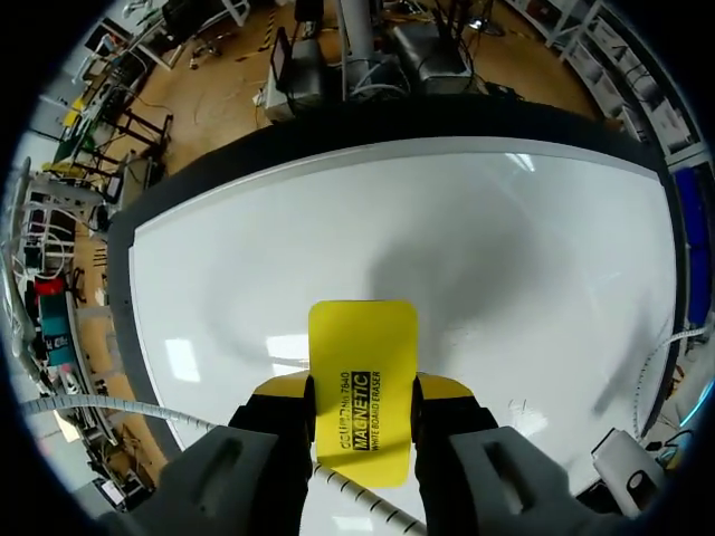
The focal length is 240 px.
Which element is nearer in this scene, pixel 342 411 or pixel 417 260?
pixel 342 411

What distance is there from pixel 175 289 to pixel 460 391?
26.6 cm

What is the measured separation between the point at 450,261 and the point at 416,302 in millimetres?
39

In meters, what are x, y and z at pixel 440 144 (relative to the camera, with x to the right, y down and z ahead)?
(0.063, -0.104, 0.164)

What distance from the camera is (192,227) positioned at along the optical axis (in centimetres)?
19.0

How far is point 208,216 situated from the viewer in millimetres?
187

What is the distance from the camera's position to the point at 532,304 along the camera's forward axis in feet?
0.51

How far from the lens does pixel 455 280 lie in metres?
0.16

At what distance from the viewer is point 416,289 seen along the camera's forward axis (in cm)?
16.7

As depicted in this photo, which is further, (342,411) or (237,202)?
(237,202)

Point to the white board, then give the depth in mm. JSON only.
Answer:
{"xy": [469, 247], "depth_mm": 163}

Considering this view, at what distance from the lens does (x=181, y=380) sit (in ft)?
0.64

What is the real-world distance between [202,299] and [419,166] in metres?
0.23

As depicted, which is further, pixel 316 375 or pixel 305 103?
pixel 305 103

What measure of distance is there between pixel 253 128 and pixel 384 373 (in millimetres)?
1372

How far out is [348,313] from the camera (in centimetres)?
9.5

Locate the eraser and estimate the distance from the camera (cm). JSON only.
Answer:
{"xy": [363, 381], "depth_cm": 9.0}

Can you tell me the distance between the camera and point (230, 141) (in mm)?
1019

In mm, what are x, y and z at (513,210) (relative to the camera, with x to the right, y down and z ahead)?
(121, -51, 158)
